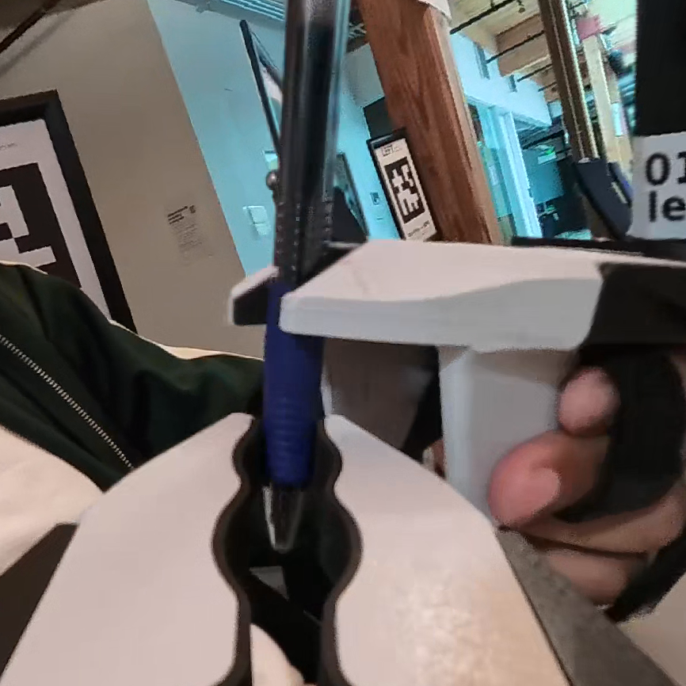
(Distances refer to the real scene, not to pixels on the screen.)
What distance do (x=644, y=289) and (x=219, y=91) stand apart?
4977 mm

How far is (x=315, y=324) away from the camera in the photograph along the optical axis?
0.366 ft

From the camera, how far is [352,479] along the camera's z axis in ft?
0.345

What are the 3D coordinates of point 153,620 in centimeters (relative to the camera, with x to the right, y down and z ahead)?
(-2.4, 3.5, 7.3)

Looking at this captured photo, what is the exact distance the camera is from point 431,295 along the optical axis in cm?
11.3

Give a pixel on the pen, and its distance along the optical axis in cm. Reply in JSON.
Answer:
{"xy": [311, 43], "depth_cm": 11.1}

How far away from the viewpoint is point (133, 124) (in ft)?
14.610

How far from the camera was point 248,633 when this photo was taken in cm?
7.3

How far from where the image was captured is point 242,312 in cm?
12.4

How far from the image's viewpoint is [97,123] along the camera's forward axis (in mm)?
4533

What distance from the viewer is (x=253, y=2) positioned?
5.085 m

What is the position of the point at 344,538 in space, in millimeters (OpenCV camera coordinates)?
(0, 31, 97)

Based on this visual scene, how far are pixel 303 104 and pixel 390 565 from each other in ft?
0.247
